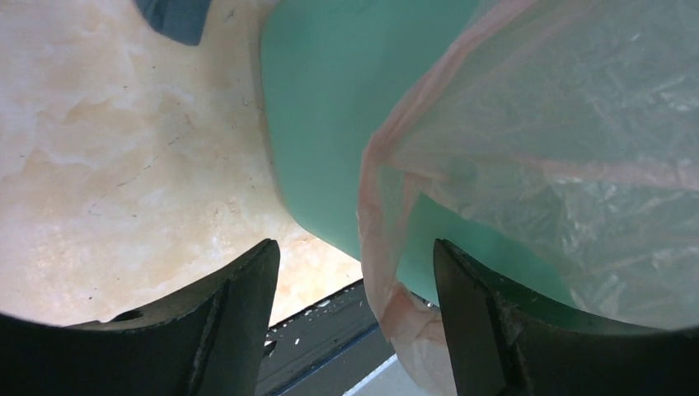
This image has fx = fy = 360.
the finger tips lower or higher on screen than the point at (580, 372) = higher
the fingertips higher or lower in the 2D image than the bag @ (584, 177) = lower
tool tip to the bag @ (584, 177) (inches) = 3
